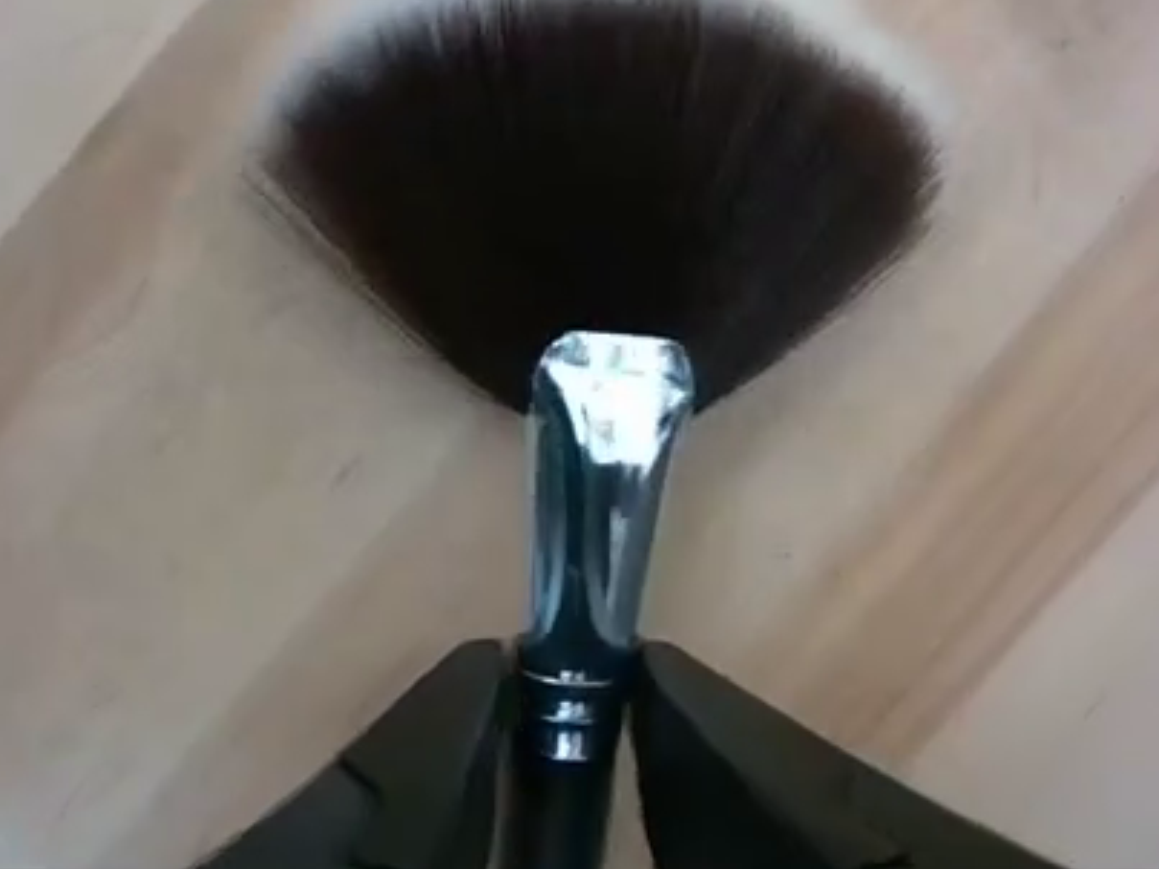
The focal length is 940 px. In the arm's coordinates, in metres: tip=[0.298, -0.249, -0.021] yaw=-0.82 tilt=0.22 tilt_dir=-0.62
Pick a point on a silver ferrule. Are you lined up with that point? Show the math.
Silver ferrule: pixel (616, 387)
Going straight down, the gripper lands at: (565, 678)
Error right in the image ≈ -0.001 m
Error up in the image ≈ 0.037 m
Image right, in the arm's axes = (cos(yaw), sin(yaw)) = (cos(-0.82), sin(-0.82)) = (0.682, -0.731)
Image up, in the arm's axes = (-sin(yaw), cos(yaw)) = (0.731, 0.682)
Move = error right × image right + error up × image up = -0.001 × (0.682, -0.731) + 0.037 × (0.731, 0.682) = (0.026, 0.026) m
Target = tip + move = (0.298, -0.249) + (0.026, 0.026) = (0.324, -0.223) m
Distance to move = √(0.026² + 0.026²) = 0.037 m
Lined up (within 0.02 m)? 0.037 ≥ 0.02, so no
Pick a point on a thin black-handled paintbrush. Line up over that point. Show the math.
Thin black-handled paintbrush: pixel (634, 162)
Going straight down, the gripper lands at: (565, 678)
Error right in the image ≈ 0.004 m
Error up in the image ≈ 0.057 m
Image right, in the arm's axes = (cos(yaw), sin(yaw)) = (cos(-0.82), sin(-0.82)) = (0.682, -0.731)
Image up, in the arm's axes = (-sin(yaw), cos(yaw)) = (0.731, 0.682)
Move = error right × image right + error up × image up = 0.004 × (0.682, -0.731) + 0.057 × (0.731, 0.682) = (0.044, 0.036) m
Target = tip + move = (0.298, -0.249) + (0.044, 0.036) = (0.342, -0.213) m
Distance to move = √(0.044² + 0.036²) = 0.057 m
Lined up to begin with (within 0.02 m)? 0.057 ≥ 0.02, so no
